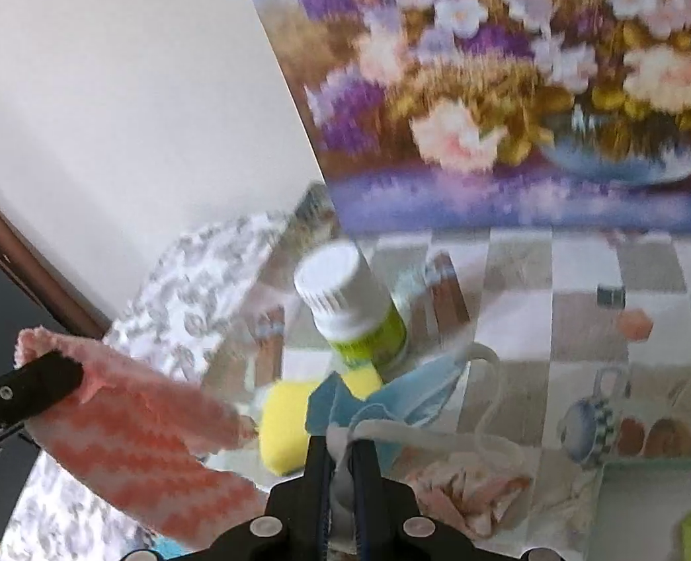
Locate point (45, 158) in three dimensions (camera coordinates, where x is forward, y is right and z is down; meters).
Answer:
(0.744, -0.703, -0.321)

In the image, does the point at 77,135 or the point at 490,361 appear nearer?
the point at 490,361

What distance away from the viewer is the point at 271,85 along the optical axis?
474mm

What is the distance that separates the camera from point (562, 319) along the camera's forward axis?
0.290 meters

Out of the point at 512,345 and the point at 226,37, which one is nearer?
the point at 512,345

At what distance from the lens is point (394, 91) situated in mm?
353

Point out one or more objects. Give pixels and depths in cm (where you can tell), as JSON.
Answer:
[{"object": "checkered tablecloth", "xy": [659, 297], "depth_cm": 25.9}, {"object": "pinkish cloth", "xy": [467, 492], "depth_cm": 20.5}, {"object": "yellow sponge", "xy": [289, 423], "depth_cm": 29.1}, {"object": "light blue face mask", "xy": [395, 396]}, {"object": "sock", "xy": [143, 436], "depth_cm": 11.4}, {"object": "white-capped green bottle", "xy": [355, 310], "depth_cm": 27.8}]

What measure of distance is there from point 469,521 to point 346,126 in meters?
0.363

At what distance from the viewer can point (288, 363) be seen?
1.239 feet

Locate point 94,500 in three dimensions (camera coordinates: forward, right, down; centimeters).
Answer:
(34.6, -28.9, 24.0)

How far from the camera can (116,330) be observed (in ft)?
1.912

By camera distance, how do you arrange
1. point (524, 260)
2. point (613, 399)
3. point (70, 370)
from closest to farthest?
point (70, 370) → point (613, 399) → point (524, 260)

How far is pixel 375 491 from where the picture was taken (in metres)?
0.084

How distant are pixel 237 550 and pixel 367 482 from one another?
0.125 ft

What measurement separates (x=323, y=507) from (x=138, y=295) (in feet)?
2.108

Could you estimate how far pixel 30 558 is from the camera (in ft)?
1.035

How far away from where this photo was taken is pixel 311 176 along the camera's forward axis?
557 mm

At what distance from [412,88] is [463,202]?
0.406 feet
